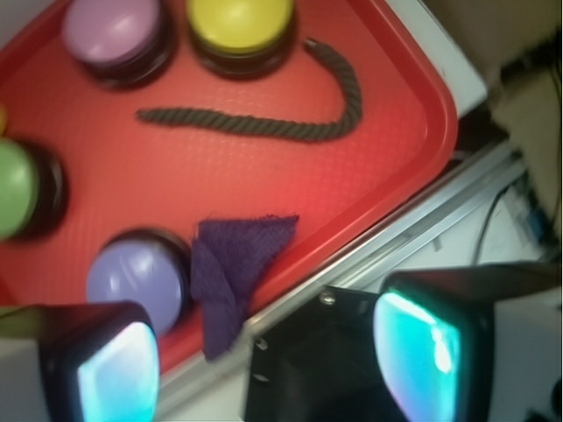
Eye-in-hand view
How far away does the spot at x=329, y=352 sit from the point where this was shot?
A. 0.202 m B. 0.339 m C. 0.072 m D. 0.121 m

A. 0.202 m

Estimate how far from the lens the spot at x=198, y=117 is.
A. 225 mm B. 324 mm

A. 225 mm

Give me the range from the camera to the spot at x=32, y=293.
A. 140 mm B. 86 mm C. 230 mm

C. 230 mm

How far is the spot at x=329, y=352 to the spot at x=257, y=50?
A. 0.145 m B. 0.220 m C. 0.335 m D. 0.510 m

B. 0.220 m

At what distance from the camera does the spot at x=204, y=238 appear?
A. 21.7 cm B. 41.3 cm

A. 21.7 cm

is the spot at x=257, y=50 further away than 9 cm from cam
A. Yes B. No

A. Yes

